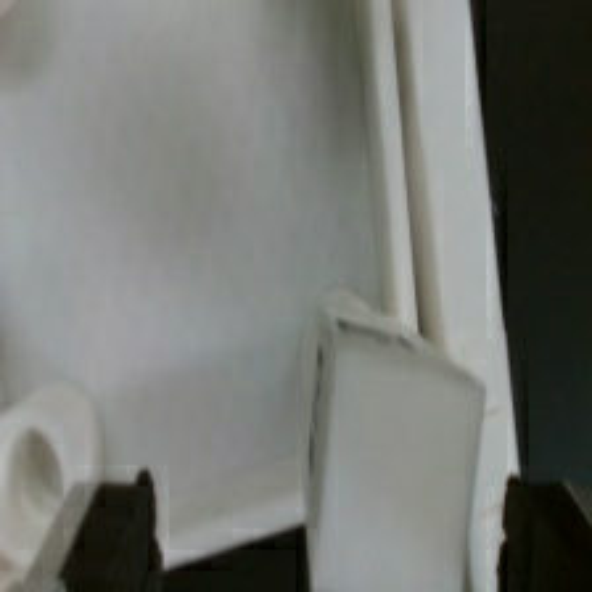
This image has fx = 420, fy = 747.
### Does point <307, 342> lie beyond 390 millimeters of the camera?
nope

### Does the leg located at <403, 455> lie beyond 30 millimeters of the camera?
yep

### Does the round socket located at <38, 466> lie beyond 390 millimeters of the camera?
nope

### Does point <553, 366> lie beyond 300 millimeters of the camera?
nope

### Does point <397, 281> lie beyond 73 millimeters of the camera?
yep

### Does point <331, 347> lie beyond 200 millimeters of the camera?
nope

